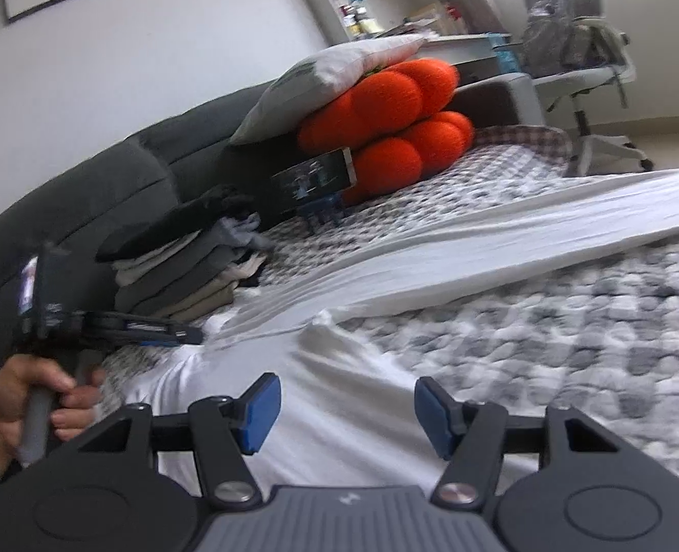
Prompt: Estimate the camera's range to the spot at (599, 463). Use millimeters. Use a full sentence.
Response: The depth of the spot at (599, 463) is 54 mm.

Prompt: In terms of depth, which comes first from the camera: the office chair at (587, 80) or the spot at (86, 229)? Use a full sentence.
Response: Measured from the camera, the closer of the office chair at (587, 80) and the spot at (86, 229) is the spot at (86, 229).

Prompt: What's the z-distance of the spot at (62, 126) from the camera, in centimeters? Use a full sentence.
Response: The distance from the camera to the spot at (62, 126) is 81.6 cm.

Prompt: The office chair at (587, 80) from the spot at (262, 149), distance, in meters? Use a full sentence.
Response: The segment joining the office chair at (587, 80) and the spot at (262, 149) has a length of 1.151 m.

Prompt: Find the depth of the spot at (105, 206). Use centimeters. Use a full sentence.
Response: The spot at (105, 206) appears at a camera distance of 71.4 cm.

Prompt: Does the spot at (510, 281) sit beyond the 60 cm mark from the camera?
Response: no

